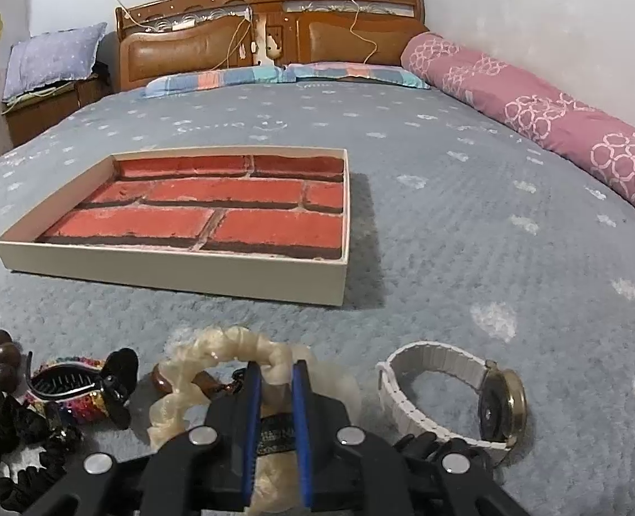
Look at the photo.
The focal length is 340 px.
farther from viewpoint the spot at pixel (x=287, y=93) vs the white-strap watch	the spot at pixel (x=287, y=93)
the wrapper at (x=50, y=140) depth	not found
depth reading for the tray at (x=174, y=275)	22.2 cm
